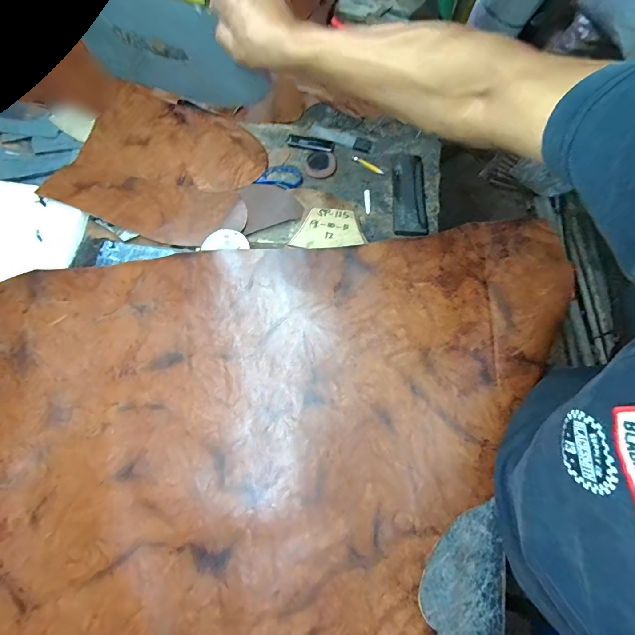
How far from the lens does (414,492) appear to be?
1.444ft

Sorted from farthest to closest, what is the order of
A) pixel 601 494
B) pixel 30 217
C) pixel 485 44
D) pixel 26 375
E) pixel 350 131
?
pixel 350 131 > pixel 30 217 > pixel 26 375 > pixel 485 44 > pixel 601 494

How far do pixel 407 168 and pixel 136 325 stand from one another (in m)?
0.507

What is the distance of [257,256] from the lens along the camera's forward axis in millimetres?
505

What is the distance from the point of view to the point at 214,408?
0.480 metres

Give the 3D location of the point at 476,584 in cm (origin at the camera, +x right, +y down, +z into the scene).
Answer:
(19.5, 32.9, 41.9)

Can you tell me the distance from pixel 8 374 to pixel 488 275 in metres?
0.691

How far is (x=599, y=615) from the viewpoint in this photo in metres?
0.267

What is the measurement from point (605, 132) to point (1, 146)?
84.0cm

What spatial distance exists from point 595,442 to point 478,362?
9.23 inches

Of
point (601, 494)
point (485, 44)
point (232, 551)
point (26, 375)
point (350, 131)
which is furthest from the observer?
point (350, 131)

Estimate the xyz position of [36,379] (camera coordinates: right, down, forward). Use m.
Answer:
(-0.391, 0.087, 0.474)

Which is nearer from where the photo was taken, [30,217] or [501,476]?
[501,476]

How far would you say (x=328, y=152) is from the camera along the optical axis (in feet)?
1.970

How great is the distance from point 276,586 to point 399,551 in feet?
0.515

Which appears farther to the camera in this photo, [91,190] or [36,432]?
[91,190]

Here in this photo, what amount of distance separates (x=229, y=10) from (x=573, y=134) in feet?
1.266

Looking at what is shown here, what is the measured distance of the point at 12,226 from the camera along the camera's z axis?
52.0 cm

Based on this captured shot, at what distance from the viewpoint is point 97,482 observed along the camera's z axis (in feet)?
1.473

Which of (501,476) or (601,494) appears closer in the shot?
(601,494)

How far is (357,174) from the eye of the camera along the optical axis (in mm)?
593

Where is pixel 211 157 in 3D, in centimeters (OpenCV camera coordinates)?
(-18.3, -27.8, 59.0)

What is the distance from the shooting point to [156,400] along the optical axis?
0.479 m
